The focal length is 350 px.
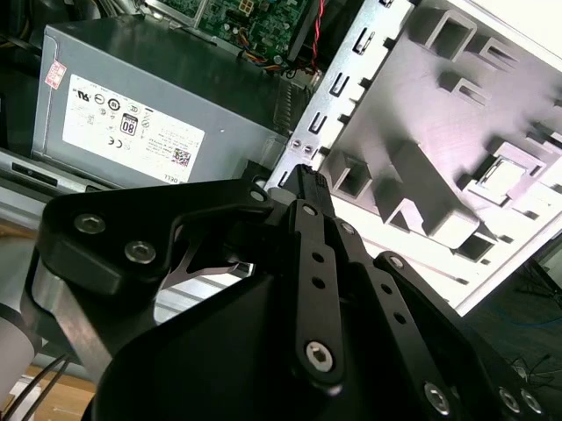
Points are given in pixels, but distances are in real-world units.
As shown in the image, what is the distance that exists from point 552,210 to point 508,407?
1.411ft

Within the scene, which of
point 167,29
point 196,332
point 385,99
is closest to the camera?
point 196,332

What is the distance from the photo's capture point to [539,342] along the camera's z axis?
5.859ft

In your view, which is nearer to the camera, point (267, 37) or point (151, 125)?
point (151, 125)

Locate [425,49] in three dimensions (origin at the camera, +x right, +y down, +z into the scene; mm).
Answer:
(132, -144, 312)

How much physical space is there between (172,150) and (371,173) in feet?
0.781

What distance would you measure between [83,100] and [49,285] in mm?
156

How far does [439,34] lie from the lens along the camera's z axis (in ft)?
0.972

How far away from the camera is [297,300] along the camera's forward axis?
7.4cm

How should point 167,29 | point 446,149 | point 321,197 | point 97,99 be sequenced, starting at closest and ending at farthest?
point 321,197
point 97,99
point 167,29
point 446,149

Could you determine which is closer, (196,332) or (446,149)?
(196,332)

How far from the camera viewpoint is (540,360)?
186.7 centimetres

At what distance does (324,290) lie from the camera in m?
0.082

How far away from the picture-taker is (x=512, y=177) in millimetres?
362

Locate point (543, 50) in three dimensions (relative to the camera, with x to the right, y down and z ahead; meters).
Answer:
(0.236, -0.143, 0.309)

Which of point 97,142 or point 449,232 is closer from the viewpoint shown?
point 97,142

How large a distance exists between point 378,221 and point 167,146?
28.8 centimetres

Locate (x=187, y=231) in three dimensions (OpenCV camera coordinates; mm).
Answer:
(-25, 6, 95)

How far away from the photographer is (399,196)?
0.359 metres

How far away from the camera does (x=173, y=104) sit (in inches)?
7.66

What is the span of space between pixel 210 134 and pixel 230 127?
0.013 m

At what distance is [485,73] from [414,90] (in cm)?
6.5

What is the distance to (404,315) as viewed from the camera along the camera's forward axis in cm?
8.6
